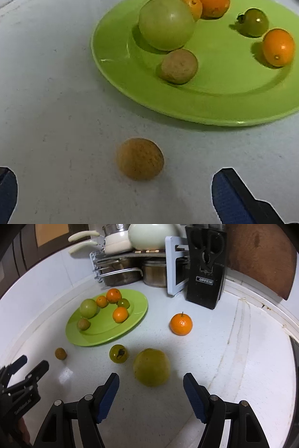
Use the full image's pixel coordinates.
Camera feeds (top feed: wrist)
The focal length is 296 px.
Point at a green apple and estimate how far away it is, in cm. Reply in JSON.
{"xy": [165, 21], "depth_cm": 23.9}
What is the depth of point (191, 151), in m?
0.191
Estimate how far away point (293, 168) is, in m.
0.166
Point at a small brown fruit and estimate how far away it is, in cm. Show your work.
Location: (139, 158)
Edge pixels: (115, 159), (164, 159)
Size in pixels = 164 - 115 = 49 px
Real size ≈ 2.9 cm
Distance = focal length × real size / size in pixels = 296 × 2.9 / 49 = 17.5 cm
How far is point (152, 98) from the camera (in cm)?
20.4
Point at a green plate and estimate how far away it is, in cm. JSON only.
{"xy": [212, 99], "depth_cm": 20.5}
